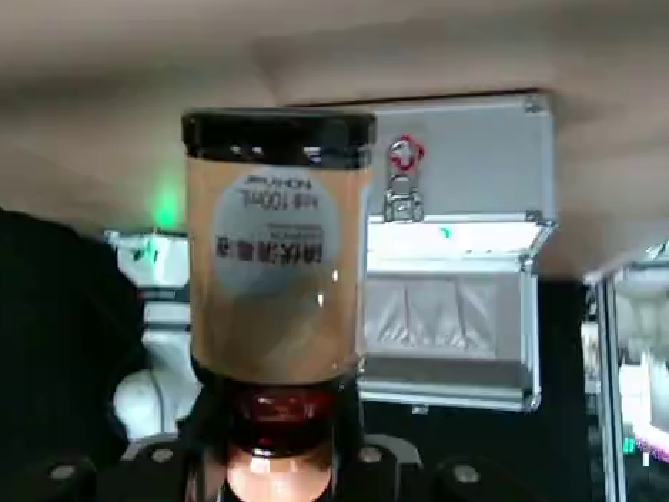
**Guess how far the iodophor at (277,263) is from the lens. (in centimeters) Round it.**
Depth: 11cm.

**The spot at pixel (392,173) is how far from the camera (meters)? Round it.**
It's about 0.48m away.

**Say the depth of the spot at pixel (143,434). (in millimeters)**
About 1080mm.

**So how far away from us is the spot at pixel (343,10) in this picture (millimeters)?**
Maybe 373mm.

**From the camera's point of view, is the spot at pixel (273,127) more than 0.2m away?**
no

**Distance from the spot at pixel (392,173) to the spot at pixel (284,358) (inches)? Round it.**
Approximately 15in.

